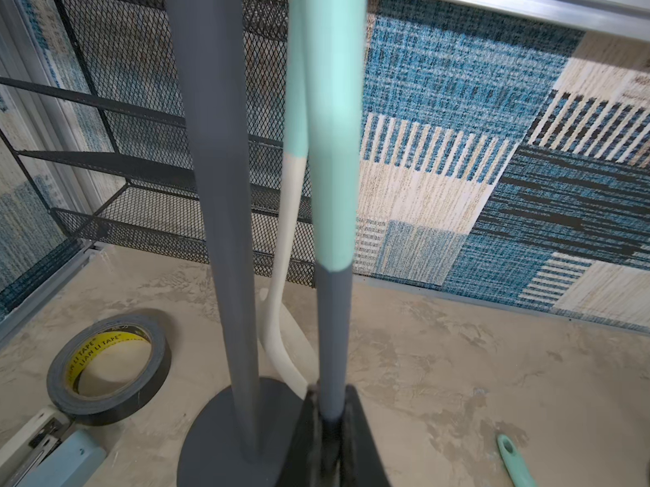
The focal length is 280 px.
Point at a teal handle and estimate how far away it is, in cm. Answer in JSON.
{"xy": [525, 480], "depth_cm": 29.7}
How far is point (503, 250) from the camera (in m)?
0.462
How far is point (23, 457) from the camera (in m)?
0.236
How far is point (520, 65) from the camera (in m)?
0.309
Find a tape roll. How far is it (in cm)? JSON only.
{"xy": [101, 410], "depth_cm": 26.8}
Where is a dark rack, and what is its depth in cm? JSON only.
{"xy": [150, 215], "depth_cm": 46.9}
